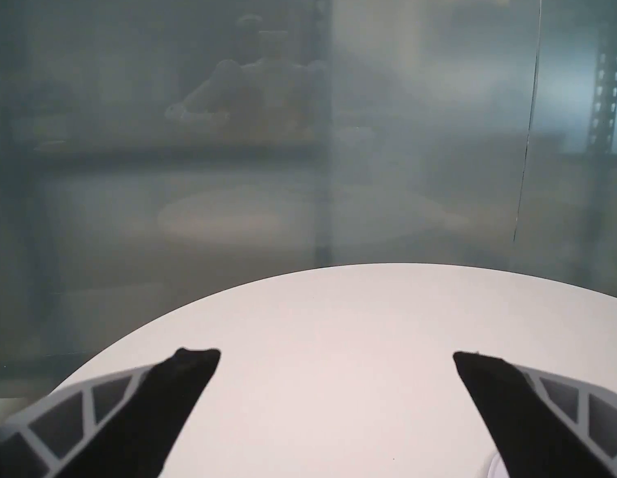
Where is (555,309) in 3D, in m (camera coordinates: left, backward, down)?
(-0.384, -0.571, 0.109)

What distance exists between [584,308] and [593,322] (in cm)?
4.7

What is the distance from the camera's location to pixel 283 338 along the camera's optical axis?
1.689 feet

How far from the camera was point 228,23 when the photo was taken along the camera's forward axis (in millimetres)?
695

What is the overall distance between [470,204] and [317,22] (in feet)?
1.64

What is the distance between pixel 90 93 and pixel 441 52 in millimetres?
669

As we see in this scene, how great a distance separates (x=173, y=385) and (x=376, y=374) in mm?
382

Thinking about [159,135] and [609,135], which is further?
[609,135]

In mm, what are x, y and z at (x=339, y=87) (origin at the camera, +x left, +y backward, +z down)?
(-57, -757, -293)

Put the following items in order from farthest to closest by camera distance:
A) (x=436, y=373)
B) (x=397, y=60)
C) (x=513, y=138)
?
(x=513, y=138), (x=397, y=60), (x=436, y=373)

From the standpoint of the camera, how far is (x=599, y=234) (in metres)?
0.96

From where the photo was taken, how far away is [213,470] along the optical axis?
315 mm

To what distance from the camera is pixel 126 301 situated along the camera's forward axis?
2.683 feet

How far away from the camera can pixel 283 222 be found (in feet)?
2.69

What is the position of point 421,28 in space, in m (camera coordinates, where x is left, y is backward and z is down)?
(-0.219, -0.745, -0.415)

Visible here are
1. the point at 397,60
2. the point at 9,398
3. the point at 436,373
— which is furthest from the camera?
the point at 9,398

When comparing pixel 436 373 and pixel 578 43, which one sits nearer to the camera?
pixel 436 373

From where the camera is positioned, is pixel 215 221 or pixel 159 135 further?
pixel 215 221

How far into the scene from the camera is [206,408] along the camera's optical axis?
389mm

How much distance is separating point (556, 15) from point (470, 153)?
1.183 feet

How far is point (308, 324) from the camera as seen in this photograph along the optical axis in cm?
54.7

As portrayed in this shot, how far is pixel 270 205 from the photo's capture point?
31.71 inches

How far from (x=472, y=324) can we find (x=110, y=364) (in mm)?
476
